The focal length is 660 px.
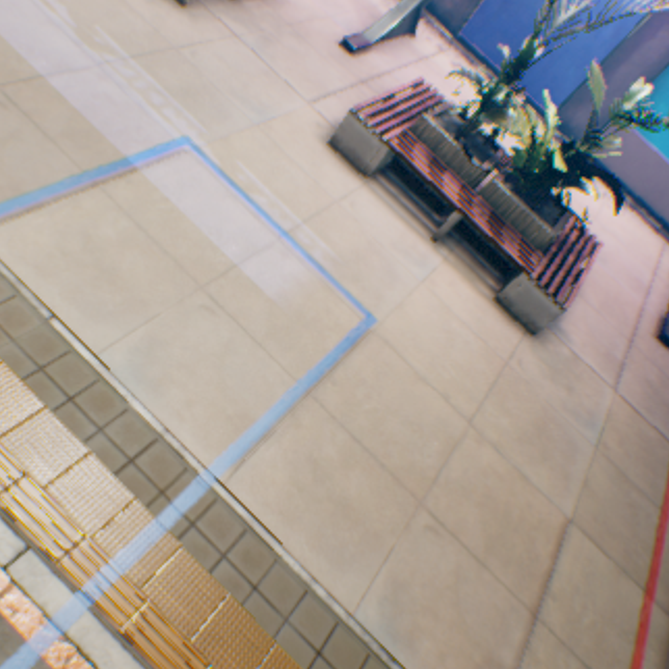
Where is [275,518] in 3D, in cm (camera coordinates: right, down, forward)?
(-51, 154, 543)

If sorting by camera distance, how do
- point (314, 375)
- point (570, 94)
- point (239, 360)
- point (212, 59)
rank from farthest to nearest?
point (570, 94) → point (212, 59) → point (314, 375) → point (239, 360)

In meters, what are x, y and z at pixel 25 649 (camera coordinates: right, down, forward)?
(-1.94, 1.98, 3.81)

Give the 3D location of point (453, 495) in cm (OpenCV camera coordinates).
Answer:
(116, 164, 682)

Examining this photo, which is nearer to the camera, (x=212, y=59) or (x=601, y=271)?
(x=212, y=59)

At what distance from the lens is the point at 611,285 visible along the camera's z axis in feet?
40.0

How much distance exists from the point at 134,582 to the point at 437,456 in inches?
142

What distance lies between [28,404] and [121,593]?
1.61 m

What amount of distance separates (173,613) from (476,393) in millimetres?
4747

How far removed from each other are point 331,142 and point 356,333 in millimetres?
3473

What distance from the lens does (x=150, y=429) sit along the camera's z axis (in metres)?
5.29

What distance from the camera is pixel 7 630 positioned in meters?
3.81

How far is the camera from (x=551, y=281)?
377 inches

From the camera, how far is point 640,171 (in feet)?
48.2

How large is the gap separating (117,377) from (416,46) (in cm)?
1117

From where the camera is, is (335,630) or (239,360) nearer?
(335,630)

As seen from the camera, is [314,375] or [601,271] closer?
[314,375]

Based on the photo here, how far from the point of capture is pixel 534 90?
14912 mm

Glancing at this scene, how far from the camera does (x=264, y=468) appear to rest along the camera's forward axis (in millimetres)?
5680

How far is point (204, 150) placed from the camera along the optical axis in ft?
26.4

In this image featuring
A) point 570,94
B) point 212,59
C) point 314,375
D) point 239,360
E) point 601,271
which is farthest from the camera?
point 570,94

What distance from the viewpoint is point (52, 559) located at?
13.8ft

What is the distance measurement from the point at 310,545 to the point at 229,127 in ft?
18.2
